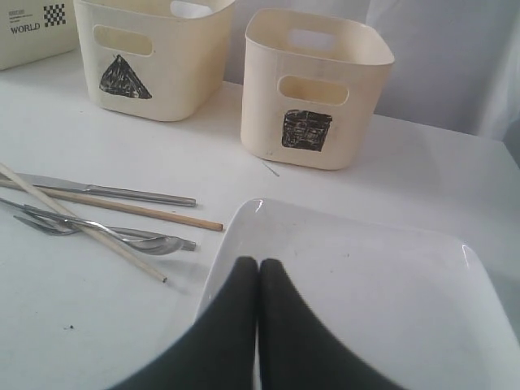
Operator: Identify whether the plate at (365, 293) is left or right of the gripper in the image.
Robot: right
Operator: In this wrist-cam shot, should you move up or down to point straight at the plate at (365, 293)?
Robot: down
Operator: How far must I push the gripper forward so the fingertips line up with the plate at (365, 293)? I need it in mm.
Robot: 192
